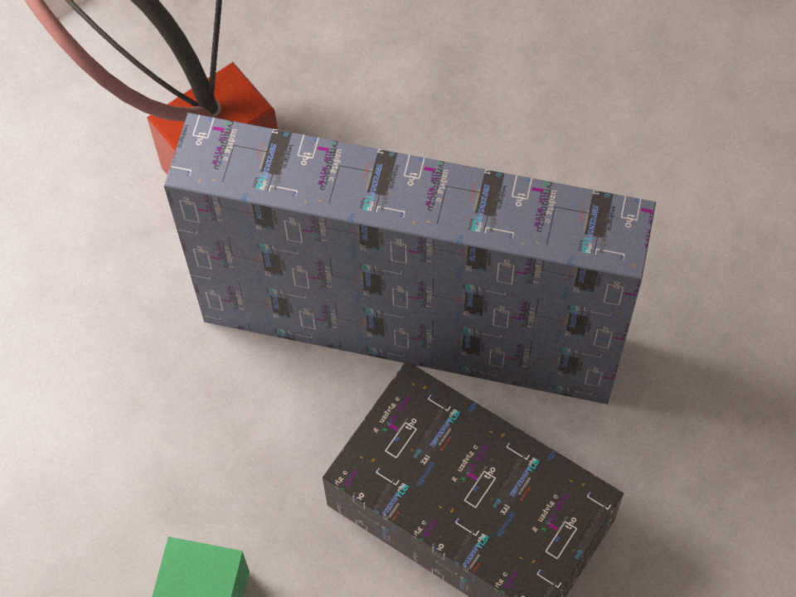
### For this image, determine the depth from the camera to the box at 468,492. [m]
approx. 1.088 m

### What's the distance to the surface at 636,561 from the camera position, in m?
approx. 1.130 m

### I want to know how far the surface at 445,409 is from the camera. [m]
approx. 1.113 m

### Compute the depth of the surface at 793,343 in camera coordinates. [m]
approx. 1.196 m

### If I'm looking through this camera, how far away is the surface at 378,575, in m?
approx. 1.129 m

